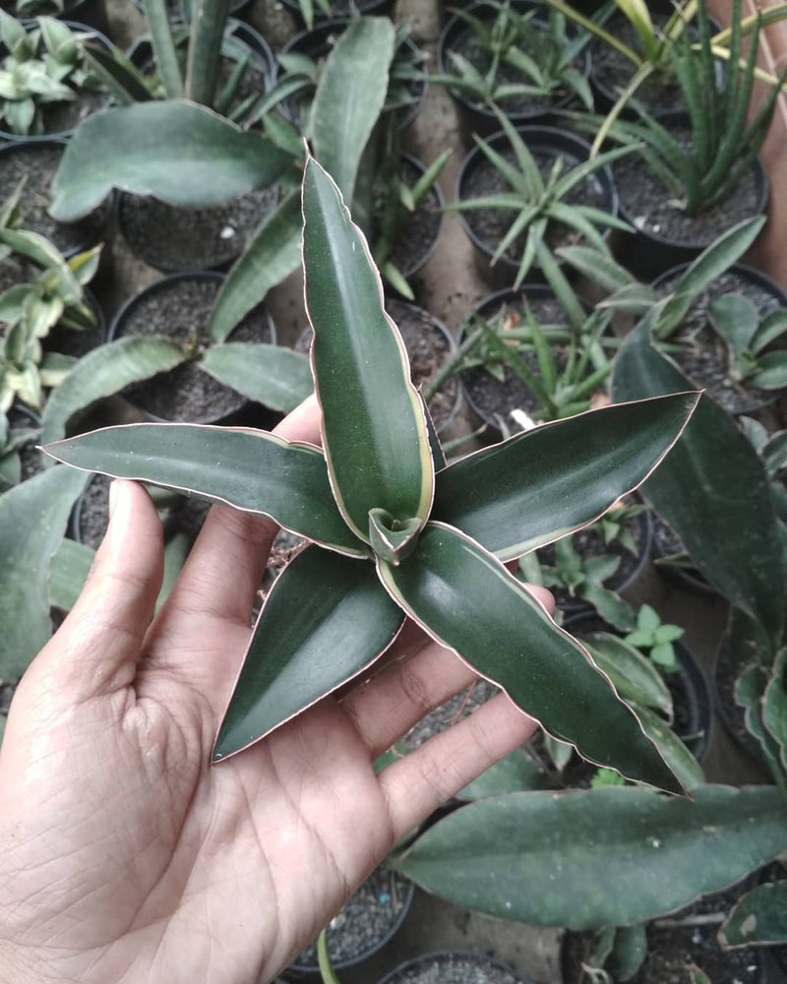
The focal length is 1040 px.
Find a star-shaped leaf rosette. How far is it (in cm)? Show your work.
Pixel: (406, 517)
Endpoints: (106, 428), (677, 782)
Apparent size = √((677 − 106)² + (782 − 428)²) = 672 px
True size ≈ 17.4 cm
Distance = focal length × true size / apparent size = 1040 × 17.4 / 672 = 26.9 cm
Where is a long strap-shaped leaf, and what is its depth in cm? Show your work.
Pixel: (359, 370)
Endpoints: (312, 160), (394, 521)
Apparent size = √((394 − 312)² + (521 − 160)²) = 370 px
True size ≈ 9.6 cm
Distance = focal length × true size / apparent size = 1040 × 9.6 / 370 = 27.0 cm
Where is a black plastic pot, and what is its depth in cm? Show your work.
Pixel: (241, 402)
Endpoints: (143, 288), (261, 426)
Apparent size = √((261 − 143)² + (426 − 288)²) = 182 px
True size ≈ 8.6 cm
Distance = focal length × true size / apparent size = 1040 × 8.6 / 182 = 49.1 cm
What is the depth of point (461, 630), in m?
0.26
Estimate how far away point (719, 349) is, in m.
0.47
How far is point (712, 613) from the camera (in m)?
0.48
